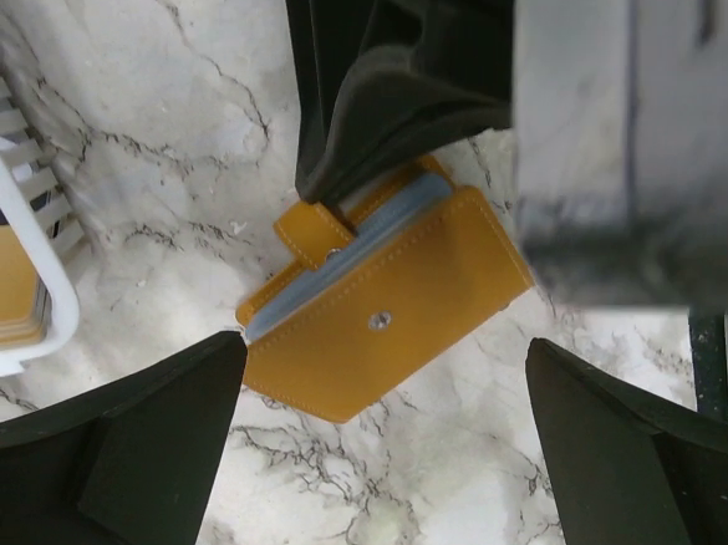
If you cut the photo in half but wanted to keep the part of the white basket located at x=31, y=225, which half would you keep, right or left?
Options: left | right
left
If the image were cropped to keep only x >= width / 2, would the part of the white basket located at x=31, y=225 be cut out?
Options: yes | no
yes
